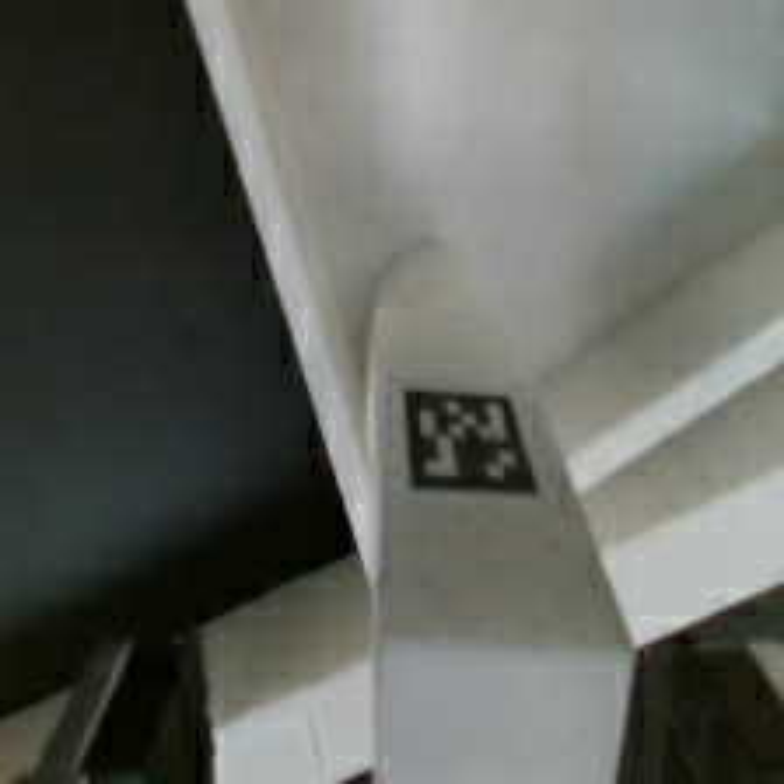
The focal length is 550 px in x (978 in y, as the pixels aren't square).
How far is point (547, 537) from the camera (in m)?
0.08
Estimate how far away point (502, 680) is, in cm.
6.6
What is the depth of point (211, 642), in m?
0.17
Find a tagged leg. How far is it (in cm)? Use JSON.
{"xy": [467, 449], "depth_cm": 8.9}
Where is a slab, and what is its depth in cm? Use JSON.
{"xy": [526, 176], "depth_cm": 14.3}
